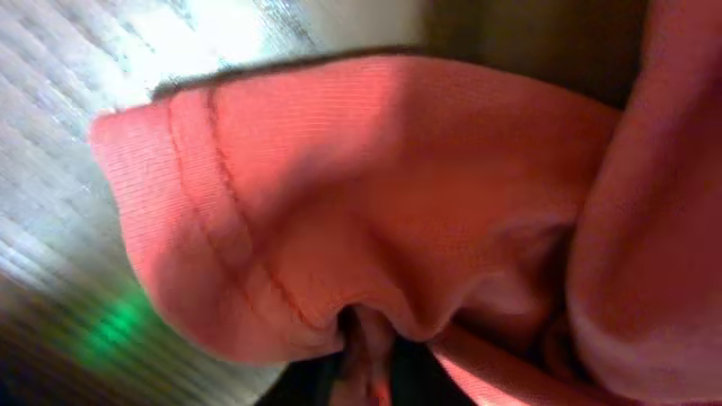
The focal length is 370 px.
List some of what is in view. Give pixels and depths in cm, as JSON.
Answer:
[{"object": "sleeve", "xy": [337, 193], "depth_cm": 7.3}]

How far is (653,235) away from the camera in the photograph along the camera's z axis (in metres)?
0.068

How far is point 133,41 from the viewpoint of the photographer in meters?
0.061

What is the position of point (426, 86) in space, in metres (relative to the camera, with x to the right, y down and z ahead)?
(0.011, -0.021, 0.064)

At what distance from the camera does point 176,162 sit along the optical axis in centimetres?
6.9

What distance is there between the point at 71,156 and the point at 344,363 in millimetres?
68

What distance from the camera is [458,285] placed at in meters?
0.076

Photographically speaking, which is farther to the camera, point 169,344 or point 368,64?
point 169,344

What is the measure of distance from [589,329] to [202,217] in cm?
8.3

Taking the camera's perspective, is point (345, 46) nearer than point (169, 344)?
Yes

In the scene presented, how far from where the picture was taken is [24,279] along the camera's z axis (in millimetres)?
83

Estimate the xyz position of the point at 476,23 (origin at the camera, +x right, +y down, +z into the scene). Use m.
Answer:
(0.019, -0.031, 0.062)

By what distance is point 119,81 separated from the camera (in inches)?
2.51

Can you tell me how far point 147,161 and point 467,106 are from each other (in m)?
0.060

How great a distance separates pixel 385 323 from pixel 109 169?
0.205ft

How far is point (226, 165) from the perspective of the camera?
0.228ft

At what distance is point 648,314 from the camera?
71 mm
